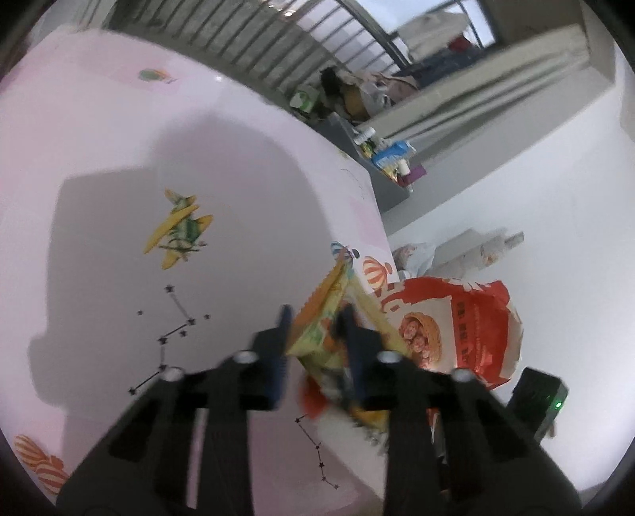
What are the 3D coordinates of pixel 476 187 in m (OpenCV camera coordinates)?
(0.965, -0.393, 1.208)

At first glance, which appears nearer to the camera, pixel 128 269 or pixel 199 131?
pixel 128 269

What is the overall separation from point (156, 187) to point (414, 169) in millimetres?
1336

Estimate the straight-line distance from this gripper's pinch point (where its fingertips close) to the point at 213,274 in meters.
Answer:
0.092

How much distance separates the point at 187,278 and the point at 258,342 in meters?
0.096

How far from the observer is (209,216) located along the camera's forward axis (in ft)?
0.641

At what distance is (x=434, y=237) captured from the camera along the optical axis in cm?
166.8

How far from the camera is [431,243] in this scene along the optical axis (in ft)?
5.613

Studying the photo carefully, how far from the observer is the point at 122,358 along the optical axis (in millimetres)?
95

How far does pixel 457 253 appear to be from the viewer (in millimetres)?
1690

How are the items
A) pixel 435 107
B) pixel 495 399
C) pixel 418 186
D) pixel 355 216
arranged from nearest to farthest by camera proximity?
pixel 495 399
pixel 355 216
pixel 435 107
pixel 418 186

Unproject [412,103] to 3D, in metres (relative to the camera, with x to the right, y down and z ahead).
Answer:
(0.518, -0.811, 1.072)

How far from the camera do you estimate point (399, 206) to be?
1.508 metres

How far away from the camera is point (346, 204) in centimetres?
41.1

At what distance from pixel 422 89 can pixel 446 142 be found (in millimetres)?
455

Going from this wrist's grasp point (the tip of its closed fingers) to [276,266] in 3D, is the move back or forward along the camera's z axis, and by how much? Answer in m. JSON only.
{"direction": "forward", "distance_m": 0.102}

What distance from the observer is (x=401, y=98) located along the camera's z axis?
1.236m

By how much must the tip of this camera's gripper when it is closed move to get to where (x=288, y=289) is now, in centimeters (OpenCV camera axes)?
(-2.8, 0.1, 9.7)

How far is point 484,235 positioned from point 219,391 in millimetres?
2037

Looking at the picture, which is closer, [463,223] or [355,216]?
[355,216]

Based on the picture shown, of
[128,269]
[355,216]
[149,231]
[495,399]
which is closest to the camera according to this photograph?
[495,399]

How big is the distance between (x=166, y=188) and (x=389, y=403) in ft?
0.686

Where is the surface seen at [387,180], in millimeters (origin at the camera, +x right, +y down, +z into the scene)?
(346, -358, 1148)

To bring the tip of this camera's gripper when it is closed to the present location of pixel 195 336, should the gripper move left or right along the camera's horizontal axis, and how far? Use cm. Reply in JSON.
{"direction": "left", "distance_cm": 8.1}

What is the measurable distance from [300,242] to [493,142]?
1.530 metres

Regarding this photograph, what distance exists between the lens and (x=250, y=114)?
12.86 inches

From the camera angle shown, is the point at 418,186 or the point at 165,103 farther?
the point at 418,186
